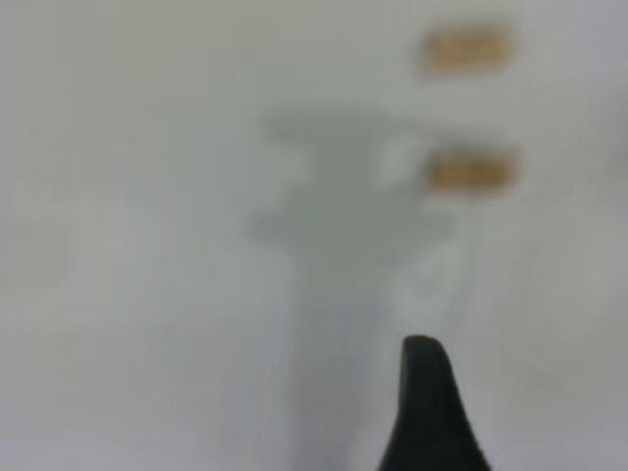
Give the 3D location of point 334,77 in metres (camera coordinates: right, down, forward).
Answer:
(0.011, -0.139, 0.506)

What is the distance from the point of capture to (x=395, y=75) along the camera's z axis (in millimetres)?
502

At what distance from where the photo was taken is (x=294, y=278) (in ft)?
1.72

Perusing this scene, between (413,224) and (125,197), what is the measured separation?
0.25m

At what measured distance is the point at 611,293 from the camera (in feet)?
1.64

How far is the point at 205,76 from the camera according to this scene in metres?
0.52

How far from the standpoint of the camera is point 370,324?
1.712ft

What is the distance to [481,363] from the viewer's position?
0.52m

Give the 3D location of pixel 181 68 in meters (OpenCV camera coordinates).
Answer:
(-0.119, -0.149, 0.517)

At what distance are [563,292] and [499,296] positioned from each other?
51mm

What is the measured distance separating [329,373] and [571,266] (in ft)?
0.73

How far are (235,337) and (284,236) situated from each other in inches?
3.94

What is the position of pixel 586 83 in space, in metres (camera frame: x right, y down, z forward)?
(0.214, -0.128, 0.488)

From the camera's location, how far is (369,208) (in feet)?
1.68

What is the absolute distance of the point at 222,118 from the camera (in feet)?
1.70

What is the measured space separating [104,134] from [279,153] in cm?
15.4

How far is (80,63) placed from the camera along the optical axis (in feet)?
1.72

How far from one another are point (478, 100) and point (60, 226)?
378 millimetres
